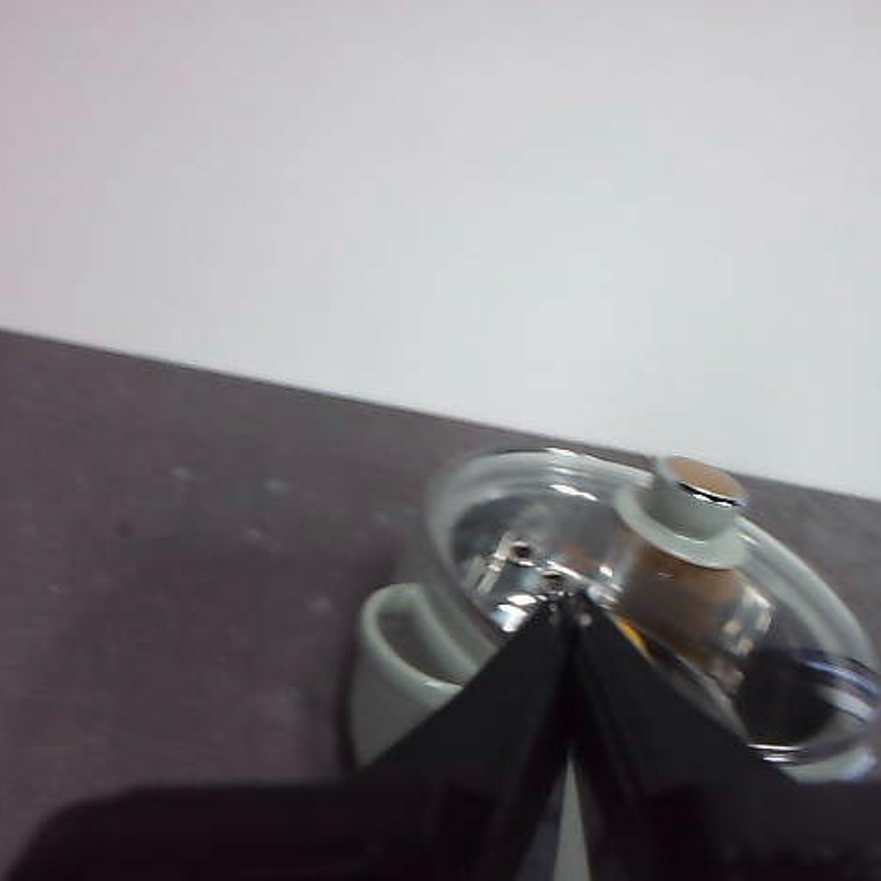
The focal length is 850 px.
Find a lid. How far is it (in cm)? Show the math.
Location: (727, 611)
Edge pixels: (435, 481), (875, 671)
Apparent size = sqrt((875 - 435)^2 + (671 - 481)^2) = 479 px
Real size: about 24.4 cm
Depth = focal length * real size / apparent size = 850 * 24.4 / 479 = 43.3 cm
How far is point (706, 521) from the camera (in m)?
0.39
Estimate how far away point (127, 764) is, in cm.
37.8
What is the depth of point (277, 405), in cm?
75.7
